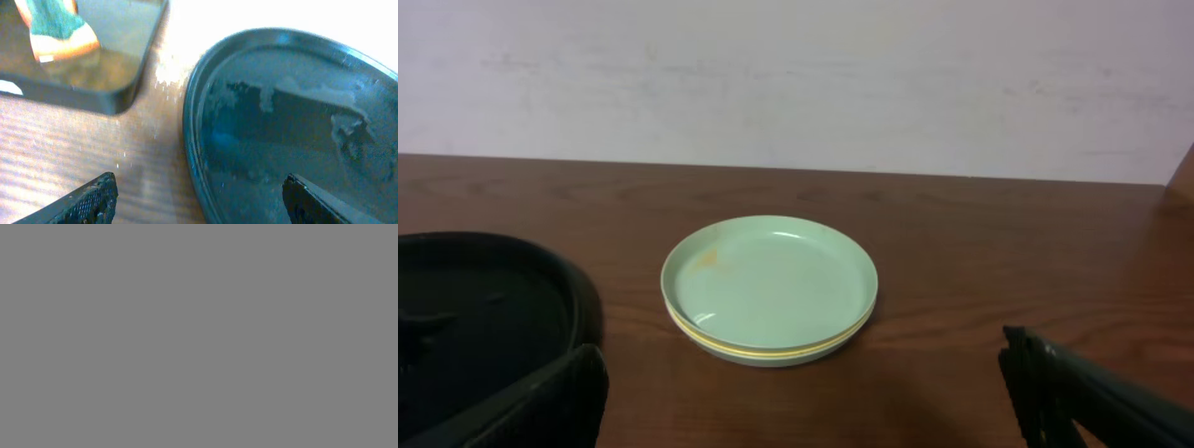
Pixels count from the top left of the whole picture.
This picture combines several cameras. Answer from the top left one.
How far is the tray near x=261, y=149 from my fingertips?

0.115 meters from the fingertips.

